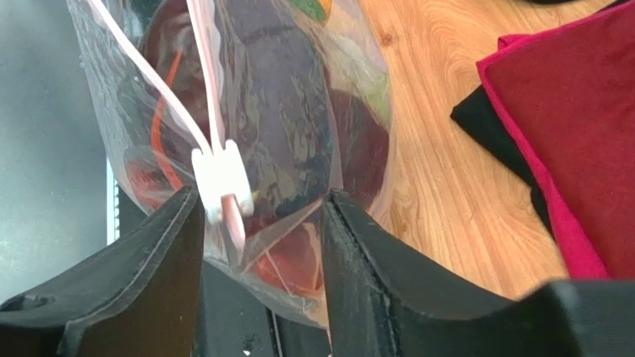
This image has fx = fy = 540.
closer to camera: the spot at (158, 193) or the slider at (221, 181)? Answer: slider at (221, 181)
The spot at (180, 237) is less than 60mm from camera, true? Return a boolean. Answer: false
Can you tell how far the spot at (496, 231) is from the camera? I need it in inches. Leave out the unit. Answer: 16.0
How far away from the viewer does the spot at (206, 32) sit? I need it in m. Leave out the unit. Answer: 0.144
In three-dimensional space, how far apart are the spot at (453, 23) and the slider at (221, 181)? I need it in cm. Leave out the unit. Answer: 41.6
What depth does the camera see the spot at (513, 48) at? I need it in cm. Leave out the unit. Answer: 42.2
